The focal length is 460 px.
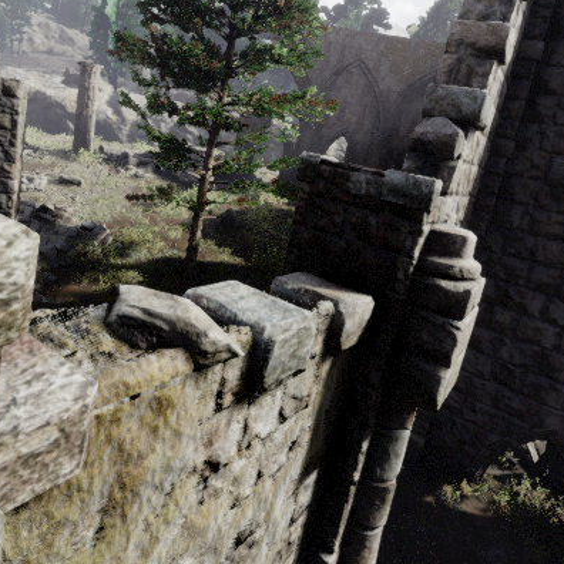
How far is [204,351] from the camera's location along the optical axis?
2.34m

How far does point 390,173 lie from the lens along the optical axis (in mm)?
4204

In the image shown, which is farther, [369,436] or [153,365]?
[369,436]

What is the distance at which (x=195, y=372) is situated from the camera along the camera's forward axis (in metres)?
2.37

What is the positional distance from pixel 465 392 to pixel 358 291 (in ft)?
19.8

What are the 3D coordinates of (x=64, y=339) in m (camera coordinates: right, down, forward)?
(-1.00, 0.26, 2.04)

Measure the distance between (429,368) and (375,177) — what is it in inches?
72.8

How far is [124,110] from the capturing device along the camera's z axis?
35.2 m

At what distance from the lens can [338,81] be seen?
2459cm

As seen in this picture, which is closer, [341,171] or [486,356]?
[341,171]

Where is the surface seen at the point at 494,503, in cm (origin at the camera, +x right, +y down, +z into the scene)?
(402, 417, 965)

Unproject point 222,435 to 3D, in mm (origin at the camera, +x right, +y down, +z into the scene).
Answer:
(-374, 921, 2879)

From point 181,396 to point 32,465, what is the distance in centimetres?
86

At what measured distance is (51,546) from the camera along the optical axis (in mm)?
1909

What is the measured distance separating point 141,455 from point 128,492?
187mm

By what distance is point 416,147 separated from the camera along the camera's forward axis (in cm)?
621

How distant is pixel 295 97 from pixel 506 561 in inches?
396

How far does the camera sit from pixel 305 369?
335 centimetres

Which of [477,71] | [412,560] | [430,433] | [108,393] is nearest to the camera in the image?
[108,393]

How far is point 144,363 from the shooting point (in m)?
2.09

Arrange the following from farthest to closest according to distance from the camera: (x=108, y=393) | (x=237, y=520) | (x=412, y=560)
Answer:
(x=412, y=560) → (x=237, y=520) → (x=108, y=393)

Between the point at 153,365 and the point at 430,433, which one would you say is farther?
the point at 430,433

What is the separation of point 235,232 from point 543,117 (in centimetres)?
1246
